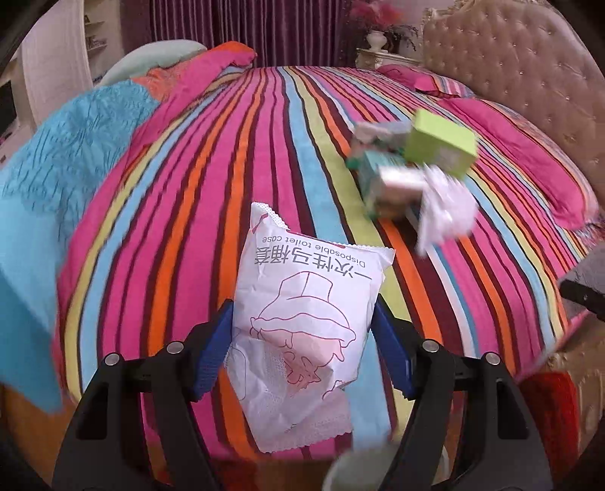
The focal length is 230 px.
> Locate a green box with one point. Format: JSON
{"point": [440, 145]}
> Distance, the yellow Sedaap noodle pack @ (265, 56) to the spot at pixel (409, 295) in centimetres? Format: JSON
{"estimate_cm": null}
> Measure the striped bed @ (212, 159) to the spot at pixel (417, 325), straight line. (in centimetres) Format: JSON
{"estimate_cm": 35.5}
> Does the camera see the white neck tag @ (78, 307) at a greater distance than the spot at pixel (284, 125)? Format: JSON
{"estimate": null}
